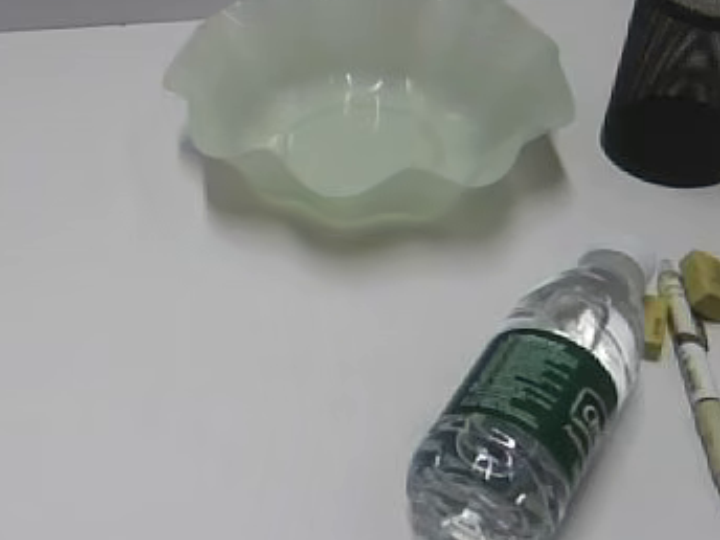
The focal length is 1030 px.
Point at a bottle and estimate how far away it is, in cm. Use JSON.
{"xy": [497, 469], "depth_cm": 37.1}
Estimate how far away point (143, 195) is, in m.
0.566
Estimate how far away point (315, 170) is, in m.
0.575
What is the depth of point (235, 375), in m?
0.472
